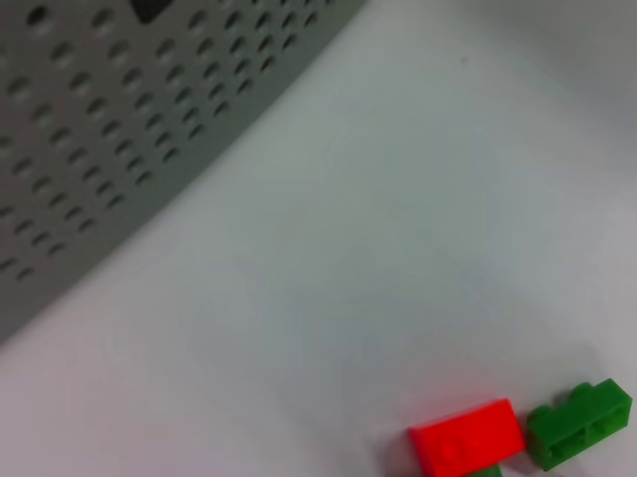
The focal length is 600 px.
Roughly how long would you say the green block near (x=577, y=426) is? Measure in centimetres.

3.4cm

